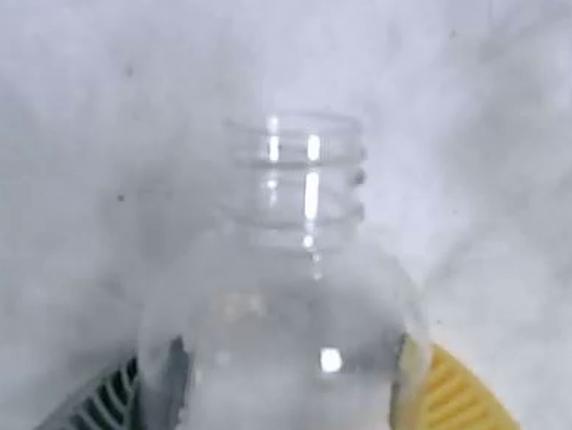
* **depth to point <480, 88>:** 4.4in
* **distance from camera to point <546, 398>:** 5.0in
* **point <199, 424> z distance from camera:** 4.6in
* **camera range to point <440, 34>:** 4.3in
